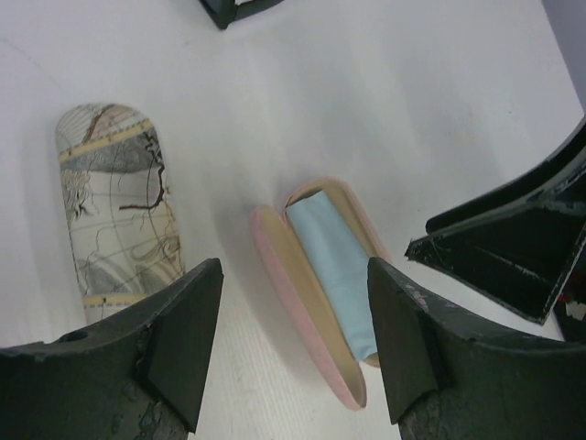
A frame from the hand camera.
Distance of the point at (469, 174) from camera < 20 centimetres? nope
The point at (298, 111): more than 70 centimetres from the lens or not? nope
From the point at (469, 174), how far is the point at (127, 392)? 41.2 centimetres
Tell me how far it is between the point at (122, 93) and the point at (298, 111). 14.6 centimetres
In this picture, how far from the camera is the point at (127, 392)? 6.6 centimetres
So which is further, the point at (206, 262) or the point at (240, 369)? the point at (240, 369)
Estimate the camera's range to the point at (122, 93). 26.5 centimetres
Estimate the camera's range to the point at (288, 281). 23.3 centimetres
